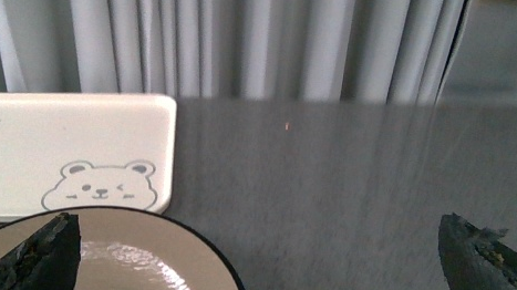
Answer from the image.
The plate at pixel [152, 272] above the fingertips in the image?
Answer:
no
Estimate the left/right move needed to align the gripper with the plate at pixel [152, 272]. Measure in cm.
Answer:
left: 5.1 cm
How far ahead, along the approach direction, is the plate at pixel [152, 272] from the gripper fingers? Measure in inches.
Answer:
5.3 in
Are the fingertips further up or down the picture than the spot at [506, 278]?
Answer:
up
